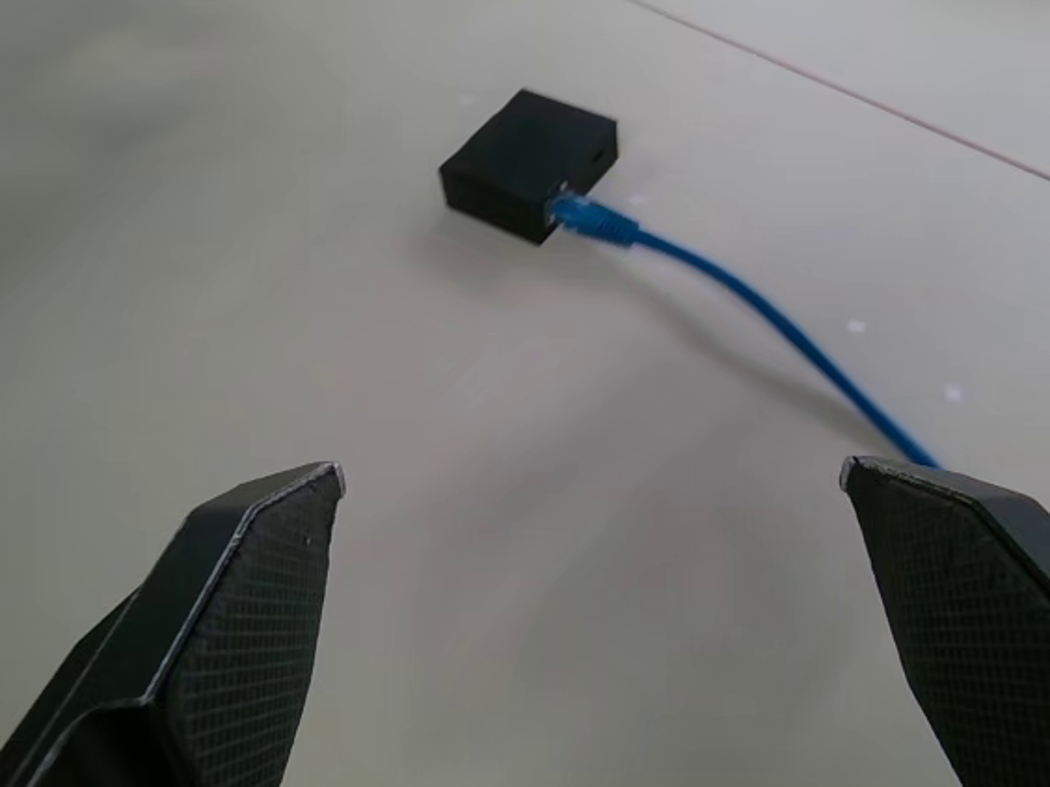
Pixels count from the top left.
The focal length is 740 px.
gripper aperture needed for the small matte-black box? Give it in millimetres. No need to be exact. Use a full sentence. The true width of the small matte-black box is 56 mm.
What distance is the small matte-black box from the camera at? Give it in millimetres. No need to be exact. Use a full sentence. Looking through the camera, the small matte-black box is about 260 mm away.
